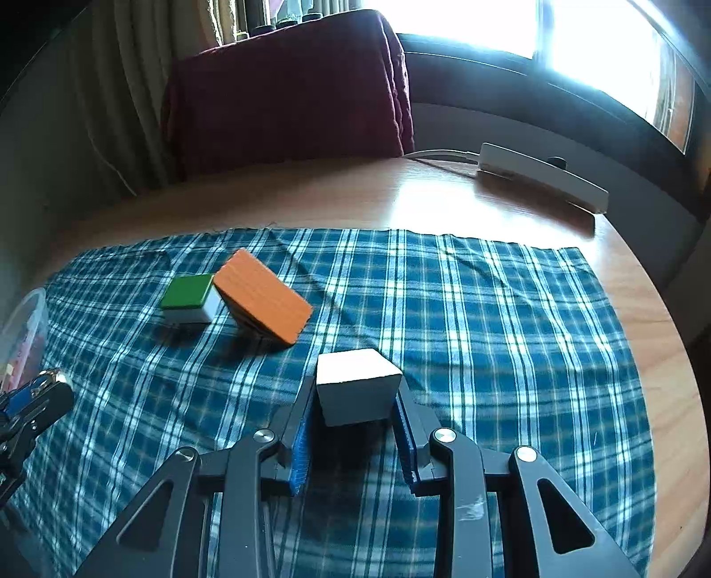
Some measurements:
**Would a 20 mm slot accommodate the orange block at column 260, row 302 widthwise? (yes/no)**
No.

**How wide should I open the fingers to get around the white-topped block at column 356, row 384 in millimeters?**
32 mm.

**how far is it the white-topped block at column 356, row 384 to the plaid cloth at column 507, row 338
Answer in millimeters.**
104 mm.

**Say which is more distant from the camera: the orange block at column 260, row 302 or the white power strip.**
The white power strip.

